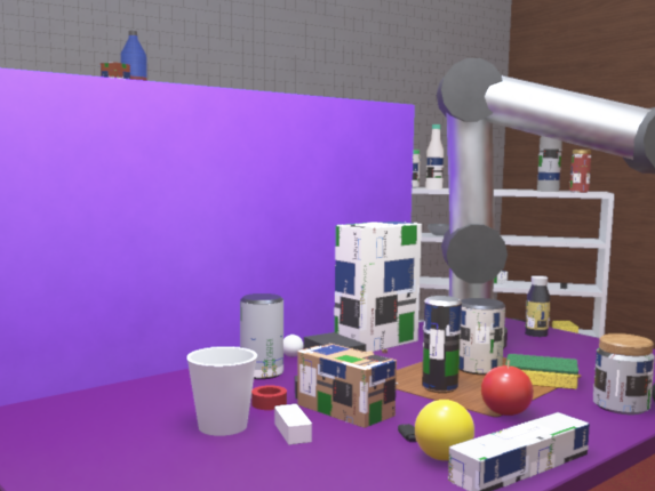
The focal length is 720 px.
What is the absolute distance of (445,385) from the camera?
3.359 feet

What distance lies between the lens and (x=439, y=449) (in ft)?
2.541

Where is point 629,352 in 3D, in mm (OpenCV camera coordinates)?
(398, 141, 939)

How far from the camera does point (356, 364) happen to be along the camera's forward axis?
35.71 inches

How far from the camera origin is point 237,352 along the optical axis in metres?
0.925

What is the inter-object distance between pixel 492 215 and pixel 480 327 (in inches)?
9.31

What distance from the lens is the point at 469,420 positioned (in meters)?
0.786

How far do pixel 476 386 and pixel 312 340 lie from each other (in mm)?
277

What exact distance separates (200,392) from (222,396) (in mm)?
28

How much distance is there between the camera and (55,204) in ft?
3.936

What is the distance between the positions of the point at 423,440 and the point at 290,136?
852 mm

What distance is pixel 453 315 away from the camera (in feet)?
3.326

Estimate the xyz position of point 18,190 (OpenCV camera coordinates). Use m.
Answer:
(-0.487, -0.087, 1.161)

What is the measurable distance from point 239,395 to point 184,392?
19.3 centimetres

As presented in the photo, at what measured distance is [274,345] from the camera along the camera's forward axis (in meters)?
1.090

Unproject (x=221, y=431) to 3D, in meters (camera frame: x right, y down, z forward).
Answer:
(-0.128, 0.224, 0.869)

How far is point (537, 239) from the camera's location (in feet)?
8.519
